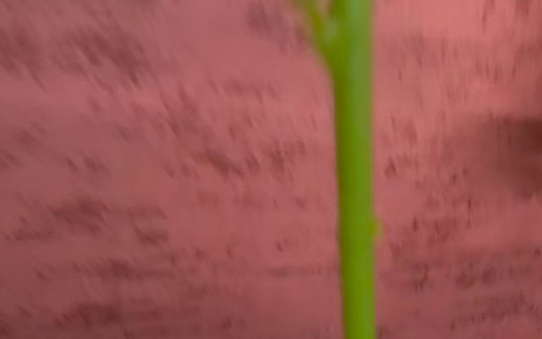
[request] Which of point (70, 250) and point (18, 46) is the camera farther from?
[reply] point (70, 250)
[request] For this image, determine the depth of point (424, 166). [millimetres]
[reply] roughly 231 mm
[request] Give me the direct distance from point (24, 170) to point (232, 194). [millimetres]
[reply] roughly 80 mm
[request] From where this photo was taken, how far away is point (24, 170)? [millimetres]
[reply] roughly 210 mm
